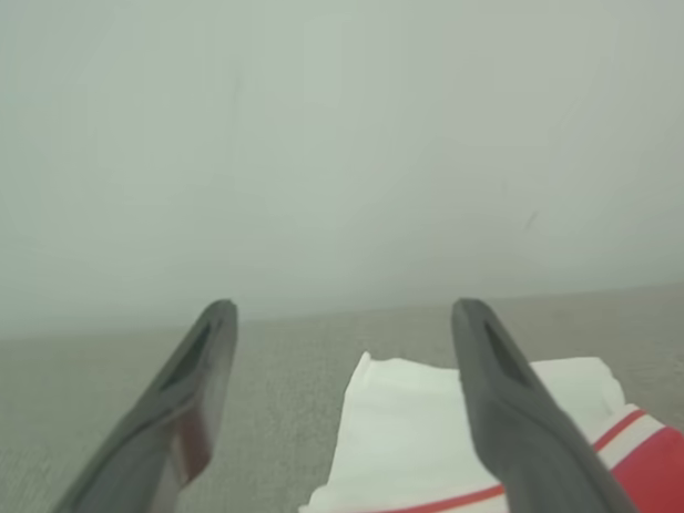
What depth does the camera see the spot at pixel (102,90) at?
43.1 centimeters

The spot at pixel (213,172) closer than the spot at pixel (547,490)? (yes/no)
no

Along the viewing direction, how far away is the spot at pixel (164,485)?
7.2 centimeters

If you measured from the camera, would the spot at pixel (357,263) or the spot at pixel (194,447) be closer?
the spot at pixel (194,447)

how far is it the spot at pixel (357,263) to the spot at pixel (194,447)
44.5 centimeters

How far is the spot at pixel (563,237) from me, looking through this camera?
54.7 centimeters

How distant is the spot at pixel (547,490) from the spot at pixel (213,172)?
43.7 centimeters

